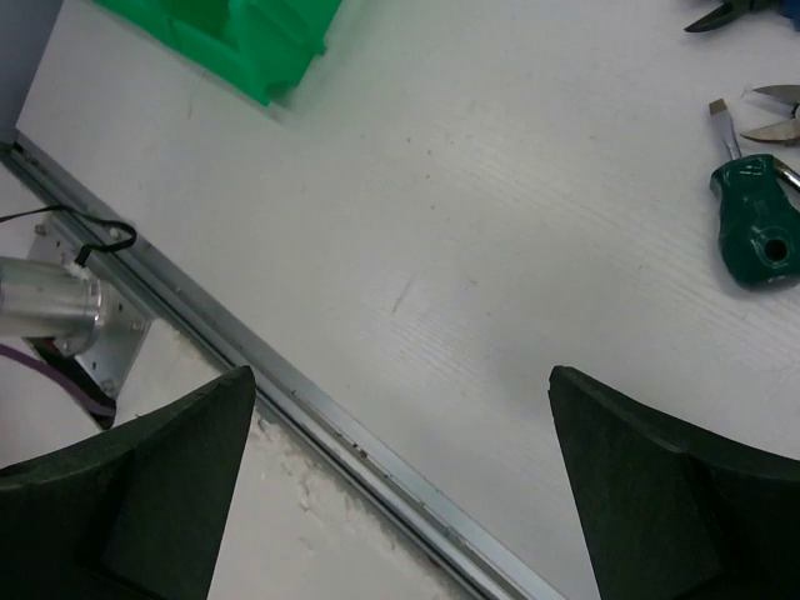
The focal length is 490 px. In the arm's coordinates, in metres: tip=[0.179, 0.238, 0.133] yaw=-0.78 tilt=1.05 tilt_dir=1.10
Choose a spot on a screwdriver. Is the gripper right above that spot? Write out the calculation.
Screwdriver: pixel (759, 224)
Going straight down, the gripper lands at: (520, 375)
Gap right in the picture ≈ 0.112 m
Gap up in the picture ≈ 0.063 m
Picture right, in the arm's axes = (cos(yaw), sin(yaw)) = (cos(-0.78), sin(-0.78)) = (0.711, -0.703)
Picture up, in the arm's axes = (-sin(yaw), cos(yaw)) = (0.703, 0.711)
Move = gap right · picture right + gap up · picture up = 0.112 · (0.711, -0.703) + 0.063 · (0.703, 0.711) = (0.124, -0.034) m
Goal = tip + move = (0.179, 0.238) + (0.124, -0.034) = (0.303, 0.204) m
Distance to move = √(0.124² + (-0.034)²) = 0.129 m
Lined up (within 0.02 m)? 0.129 ≥ 0.02, so no
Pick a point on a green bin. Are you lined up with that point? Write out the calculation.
Green bin: pixel (259, 44)
Going straight down, the gripper lands at: (520, 375)
Gap right in the picture ≈ -0.144 m
Gap up in the picture ≈ 0.211 m
Picture right, in the arm's axes = (cos(yaw), sin(yaw)) = (cos(-0.78), sin(-0.78)) = (0.711, -0.703)
Picture up, in the arm's axes = (-sin(yaw), cos(yaw)) = (0.703, 0.711)
Move = gap right · picture right + gap up · picture up = -0.144 · (0.711, -0.703) + 0.211 · (0.703, 0.711) = (0.046, 0.251) m
Goal = tip + move = (0.179, 0.238) + (0.046, 0.251) = (0.225, 0.489) m
Distance to move = √(0.046² + 0.251²) = 0.255 m
Lined up (within 0.02 m)? 0.255 ≥ 0.02, so no
